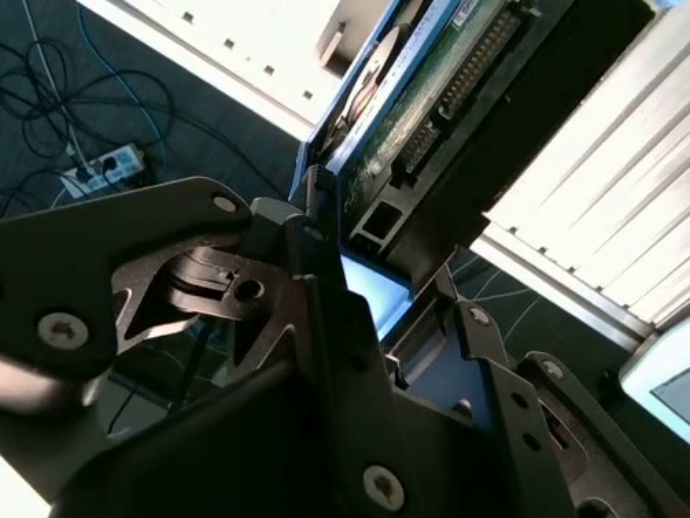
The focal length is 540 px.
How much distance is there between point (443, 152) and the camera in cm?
12.6

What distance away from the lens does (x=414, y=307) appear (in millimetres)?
143

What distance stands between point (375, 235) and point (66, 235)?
0.076 m

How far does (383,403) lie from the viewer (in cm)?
8.1

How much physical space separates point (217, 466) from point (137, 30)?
18.75 inches

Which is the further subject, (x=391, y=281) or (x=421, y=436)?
(x=391, y=281)

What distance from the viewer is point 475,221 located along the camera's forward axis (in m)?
0.133

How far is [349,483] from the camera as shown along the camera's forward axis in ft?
0.216

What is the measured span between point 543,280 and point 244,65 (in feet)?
1.201

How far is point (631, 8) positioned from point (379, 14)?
0.361 meters

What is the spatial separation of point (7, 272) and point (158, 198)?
0.113ft

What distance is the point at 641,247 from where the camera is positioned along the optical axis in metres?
0.549

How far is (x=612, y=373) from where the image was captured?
1.776m

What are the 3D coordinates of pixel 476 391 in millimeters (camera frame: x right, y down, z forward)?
(25, 25, 105)

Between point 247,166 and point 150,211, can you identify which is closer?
point 150,211

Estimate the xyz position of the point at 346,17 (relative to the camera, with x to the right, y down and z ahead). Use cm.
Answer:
(0.1, -19.7, 44.1)

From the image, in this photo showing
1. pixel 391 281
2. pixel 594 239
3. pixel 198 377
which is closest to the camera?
pixel 391 281

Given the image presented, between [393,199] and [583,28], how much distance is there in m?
0.053

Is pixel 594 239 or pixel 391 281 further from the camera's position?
pixel 594 239

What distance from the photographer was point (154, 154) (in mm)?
1392

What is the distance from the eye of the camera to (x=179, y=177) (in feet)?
4.667

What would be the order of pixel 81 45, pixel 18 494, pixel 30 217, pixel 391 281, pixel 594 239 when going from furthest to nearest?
1. pixel 81 45
2. pixel 594 239
3. pixel 391 281
4. pixel 30 217
5. pixel 18 494

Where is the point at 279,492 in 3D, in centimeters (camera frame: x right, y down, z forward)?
(-0.8, 2.9, 6.7)
